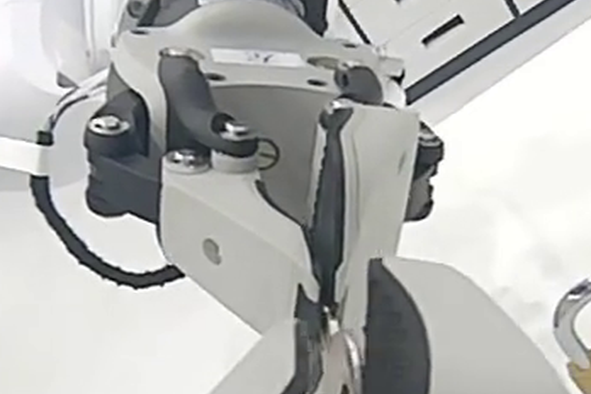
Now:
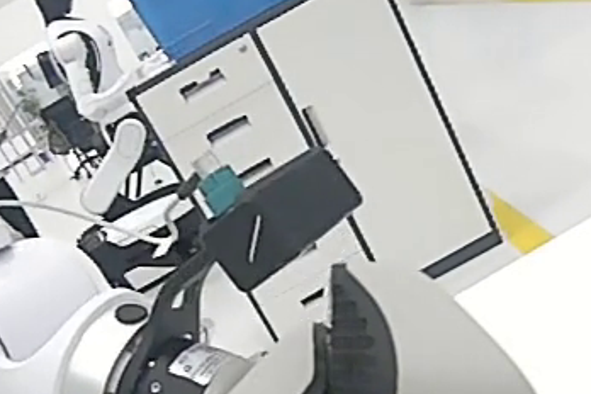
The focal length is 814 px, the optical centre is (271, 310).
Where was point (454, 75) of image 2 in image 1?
out of view
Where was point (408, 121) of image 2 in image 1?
out of view
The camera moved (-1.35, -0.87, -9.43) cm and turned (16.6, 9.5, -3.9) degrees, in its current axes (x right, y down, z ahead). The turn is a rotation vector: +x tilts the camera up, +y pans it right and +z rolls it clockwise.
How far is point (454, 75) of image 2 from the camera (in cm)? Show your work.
Match in image 1: out of view, so can't triangulate
Depth ≈ 444.0 cm
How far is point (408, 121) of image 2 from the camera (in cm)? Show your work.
Match in image 1: out of view, so can't triangulate
Depth ≈ 219.4 cm
